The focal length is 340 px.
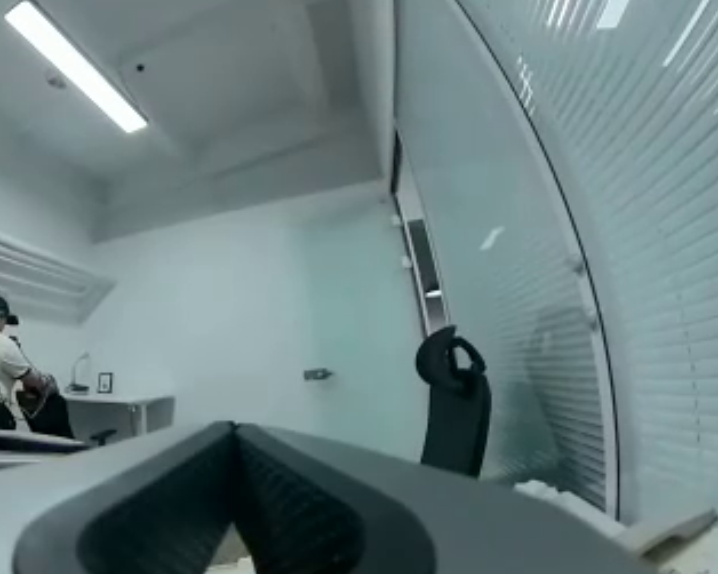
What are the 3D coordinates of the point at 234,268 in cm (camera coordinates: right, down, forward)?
(-104.6, -15.1, 280.9)

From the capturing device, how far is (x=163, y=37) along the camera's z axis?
1897mm

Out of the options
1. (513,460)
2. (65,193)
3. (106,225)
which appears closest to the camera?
(513,460)

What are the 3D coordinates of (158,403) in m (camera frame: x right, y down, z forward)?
(-1.665, 1.069, 2.591)

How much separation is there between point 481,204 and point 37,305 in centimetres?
344.4

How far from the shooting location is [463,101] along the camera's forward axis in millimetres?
980

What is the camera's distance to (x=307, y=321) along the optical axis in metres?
2.68

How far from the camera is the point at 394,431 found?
249.9 cm

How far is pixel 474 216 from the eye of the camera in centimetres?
115.2

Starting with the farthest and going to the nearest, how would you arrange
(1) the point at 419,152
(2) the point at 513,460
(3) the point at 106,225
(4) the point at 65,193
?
1. (3) the point at 106,225
2. (4) the point at 65,193
3. (1) the point at 419,152
4. (2) the point at 513,460

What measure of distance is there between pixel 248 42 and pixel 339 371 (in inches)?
104.27

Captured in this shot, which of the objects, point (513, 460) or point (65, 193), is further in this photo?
point (65, 193)

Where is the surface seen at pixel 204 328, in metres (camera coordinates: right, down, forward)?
(-1.275, 0.370, 2.708)

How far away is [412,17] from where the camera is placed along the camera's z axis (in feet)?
3.67

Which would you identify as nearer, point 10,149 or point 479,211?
point 479,211

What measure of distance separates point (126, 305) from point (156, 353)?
1.999 feet

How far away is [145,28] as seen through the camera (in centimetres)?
176.0

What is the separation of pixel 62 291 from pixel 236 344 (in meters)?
1.89

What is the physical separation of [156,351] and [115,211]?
5.566 feet

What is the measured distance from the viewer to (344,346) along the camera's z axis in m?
2.63

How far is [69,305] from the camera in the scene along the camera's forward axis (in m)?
2.63

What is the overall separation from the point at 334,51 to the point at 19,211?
10.342 ft

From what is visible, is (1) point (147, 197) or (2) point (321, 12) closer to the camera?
(2) point (321, 12)
